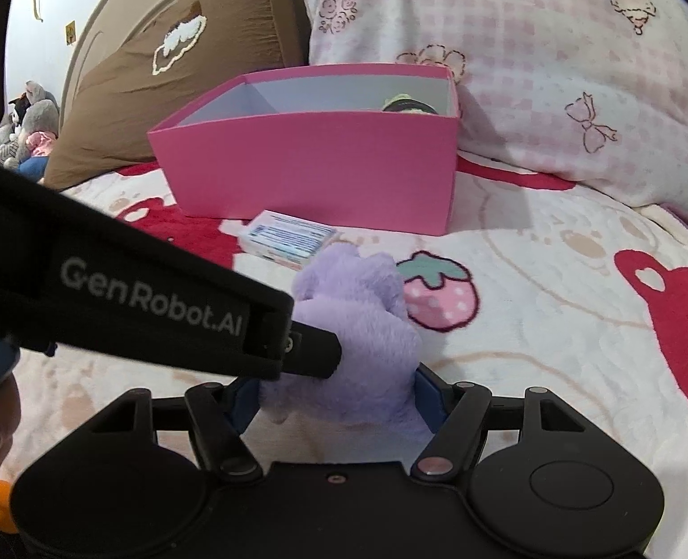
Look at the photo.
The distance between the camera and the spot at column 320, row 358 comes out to 0.110 meters.
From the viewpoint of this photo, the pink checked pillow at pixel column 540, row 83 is 0.302 meters away.
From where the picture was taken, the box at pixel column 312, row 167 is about 0.260 meters away.
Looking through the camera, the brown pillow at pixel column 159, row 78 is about 0.441 meters away.
